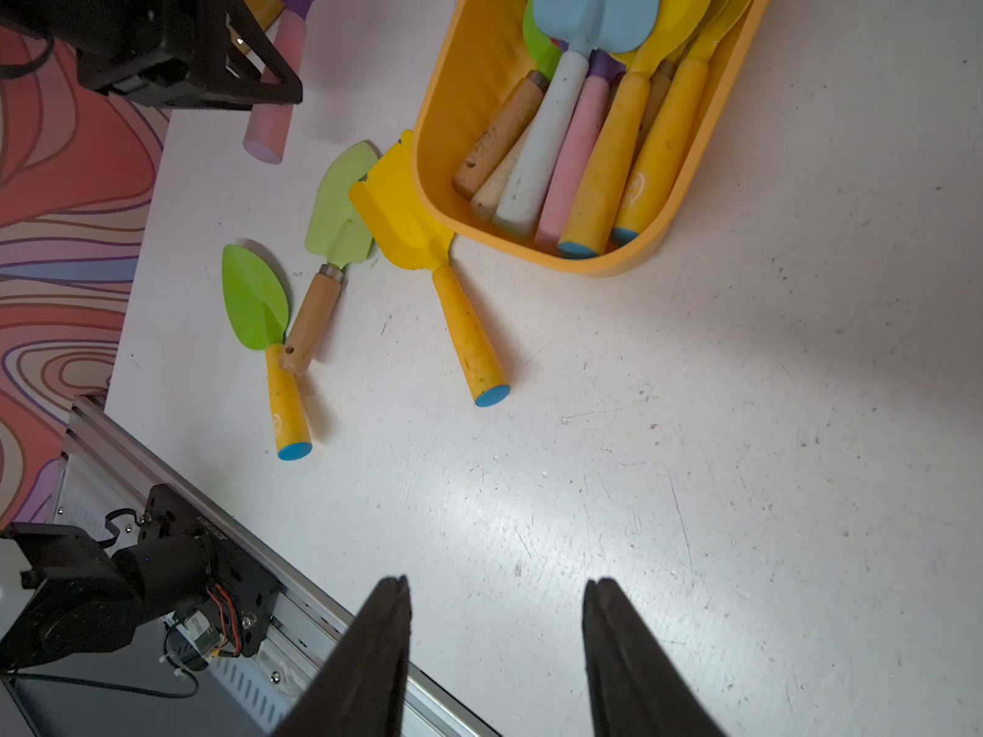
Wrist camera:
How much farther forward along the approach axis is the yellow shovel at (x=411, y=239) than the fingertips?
276 millimetres

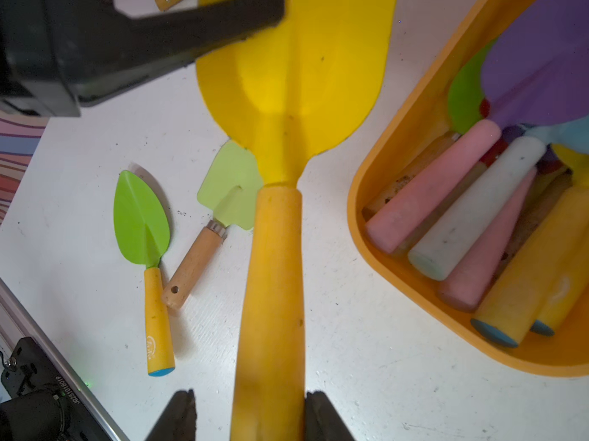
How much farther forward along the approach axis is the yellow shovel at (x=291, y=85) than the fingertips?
73 millimetres

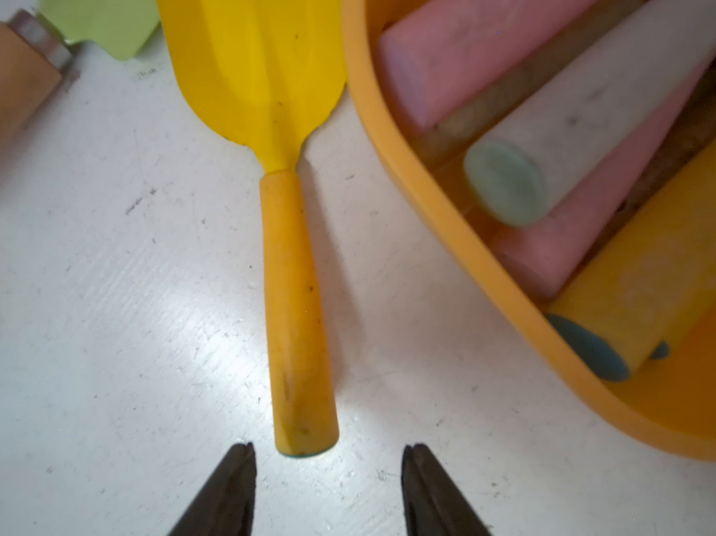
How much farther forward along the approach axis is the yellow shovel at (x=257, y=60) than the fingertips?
93 millimetres

